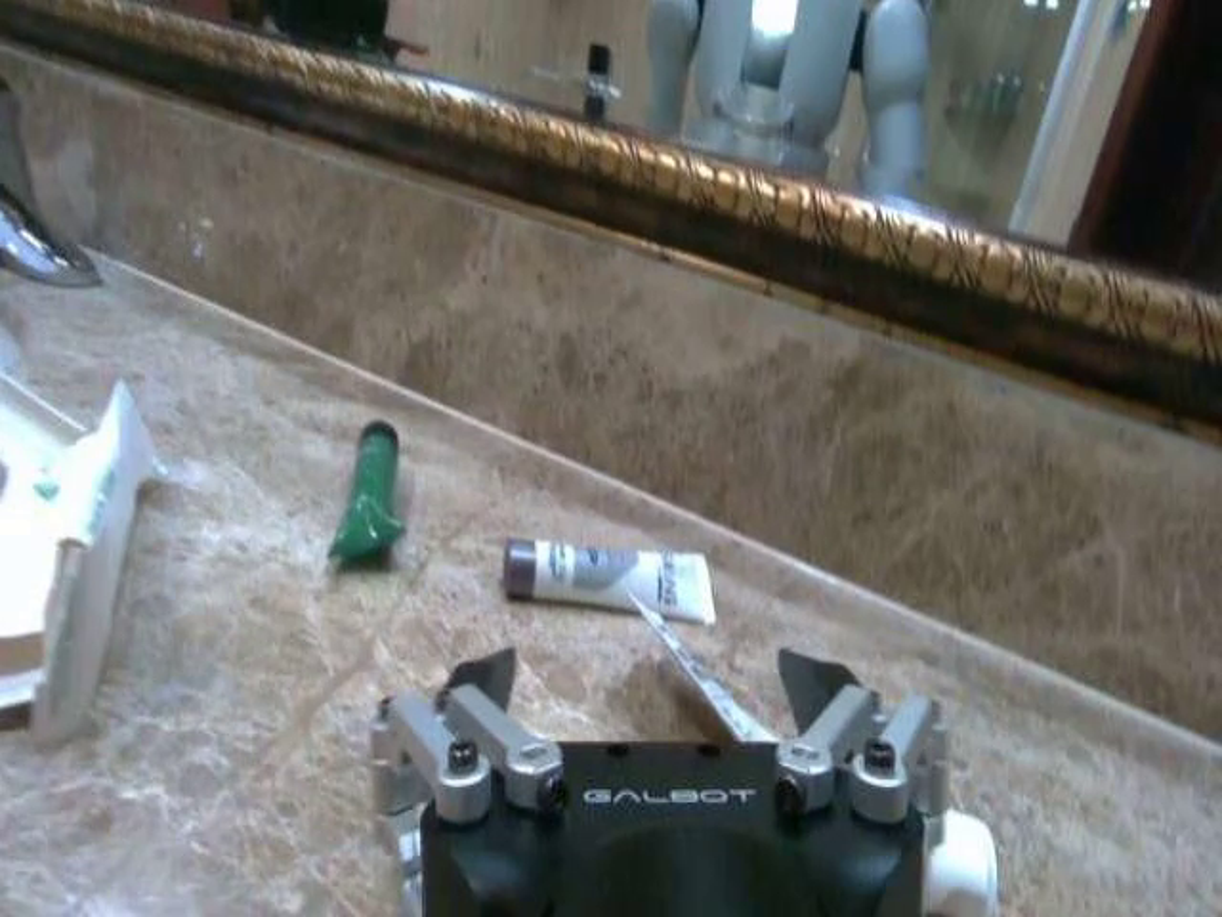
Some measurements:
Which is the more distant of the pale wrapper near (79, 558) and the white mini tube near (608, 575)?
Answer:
white mini tube
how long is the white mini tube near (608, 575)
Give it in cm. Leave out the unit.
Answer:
11.6
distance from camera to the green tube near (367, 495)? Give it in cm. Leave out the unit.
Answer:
31.8
